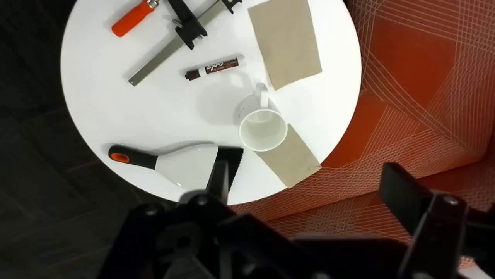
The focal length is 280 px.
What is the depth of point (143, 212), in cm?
10.4
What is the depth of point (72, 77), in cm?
52.2
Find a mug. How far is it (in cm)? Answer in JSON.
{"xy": [263, 130], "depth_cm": 61.6}
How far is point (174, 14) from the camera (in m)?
0.486
